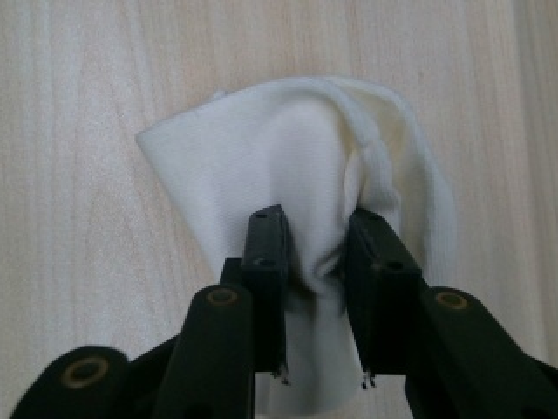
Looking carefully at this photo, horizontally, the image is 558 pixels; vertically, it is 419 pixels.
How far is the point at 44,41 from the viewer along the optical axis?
0.368 ft

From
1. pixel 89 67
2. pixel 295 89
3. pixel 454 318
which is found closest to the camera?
pixel 454 318

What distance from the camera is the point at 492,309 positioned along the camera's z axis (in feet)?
0.399

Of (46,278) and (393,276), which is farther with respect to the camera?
(46,278)

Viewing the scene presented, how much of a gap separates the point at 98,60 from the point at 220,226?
0.066 meters

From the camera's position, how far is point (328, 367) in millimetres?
97

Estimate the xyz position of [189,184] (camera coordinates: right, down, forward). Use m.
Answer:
(-0.022, -0.006, 0.092)

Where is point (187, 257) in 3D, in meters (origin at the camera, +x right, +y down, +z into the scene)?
(-0.027, 0.014, 0.113)

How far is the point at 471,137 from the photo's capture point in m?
0.121

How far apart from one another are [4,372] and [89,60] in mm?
96

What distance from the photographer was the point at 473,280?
0.121 m

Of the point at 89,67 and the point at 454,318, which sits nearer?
the point at 454,318

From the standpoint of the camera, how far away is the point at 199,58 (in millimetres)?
115

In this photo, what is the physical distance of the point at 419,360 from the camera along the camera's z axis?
0.226 feet

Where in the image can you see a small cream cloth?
[300, 157]

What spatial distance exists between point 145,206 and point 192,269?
0.024m

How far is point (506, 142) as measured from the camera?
12.2 centimetres

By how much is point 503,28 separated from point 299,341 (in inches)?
4.62
